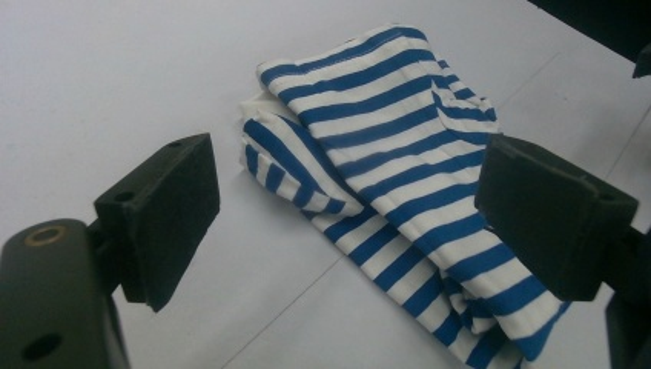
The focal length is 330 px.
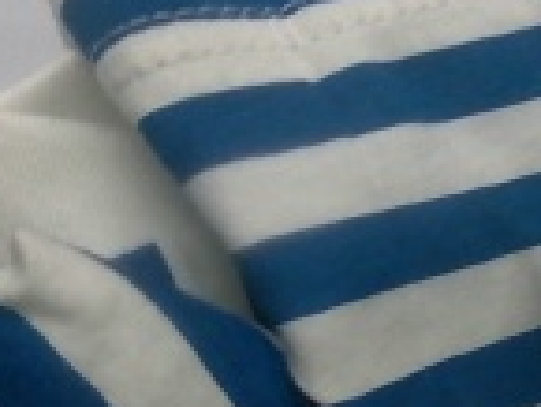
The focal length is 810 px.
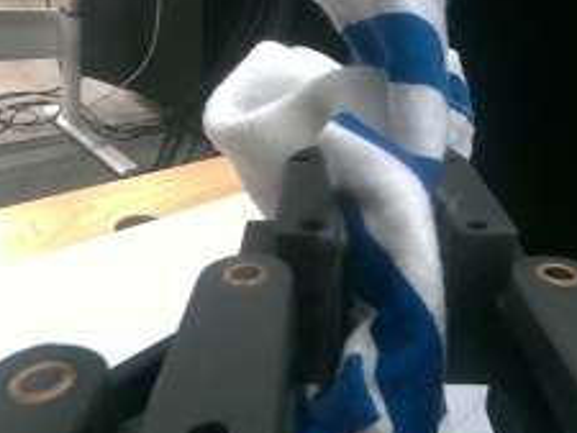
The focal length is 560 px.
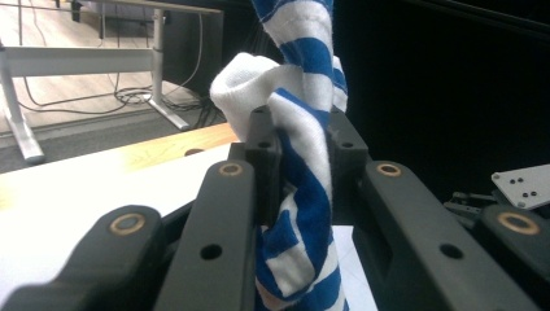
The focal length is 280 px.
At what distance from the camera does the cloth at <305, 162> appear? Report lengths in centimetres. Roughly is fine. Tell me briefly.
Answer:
9 cm.
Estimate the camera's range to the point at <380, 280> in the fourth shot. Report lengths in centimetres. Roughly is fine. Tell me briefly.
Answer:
Looks like 7 cm.
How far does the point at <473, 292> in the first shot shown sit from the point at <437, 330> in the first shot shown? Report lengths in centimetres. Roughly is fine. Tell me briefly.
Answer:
roughly 3 cm
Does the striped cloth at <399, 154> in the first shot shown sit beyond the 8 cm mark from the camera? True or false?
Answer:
True.
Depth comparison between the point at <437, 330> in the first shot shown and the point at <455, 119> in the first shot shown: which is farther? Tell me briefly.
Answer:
The point at <455, 119> in the first shot shown sits farther back.
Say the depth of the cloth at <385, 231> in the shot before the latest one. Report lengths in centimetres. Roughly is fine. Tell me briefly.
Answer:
It's 9 cm away.
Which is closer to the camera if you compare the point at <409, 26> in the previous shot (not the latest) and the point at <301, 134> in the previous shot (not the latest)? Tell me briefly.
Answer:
The point at <409, 26> in the previous shot (not the latest) is closer to the camera.
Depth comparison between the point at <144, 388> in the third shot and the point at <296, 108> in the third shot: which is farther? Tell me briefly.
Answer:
The point at <296, 108> in the third shot is the more distant one.
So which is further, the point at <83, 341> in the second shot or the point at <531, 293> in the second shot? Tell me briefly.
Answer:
The point at <531, 293> in the second shot is more distant.
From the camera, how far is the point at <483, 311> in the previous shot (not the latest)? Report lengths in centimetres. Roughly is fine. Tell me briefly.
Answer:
Close to 9 cm.
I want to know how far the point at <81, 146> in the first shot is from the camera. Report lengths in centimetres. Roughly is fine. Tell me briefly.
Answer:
Somewhere near 19 cm.
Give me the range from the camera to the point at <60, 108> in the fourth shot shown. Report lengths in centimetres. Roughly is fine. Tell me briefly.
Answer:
172 cm.
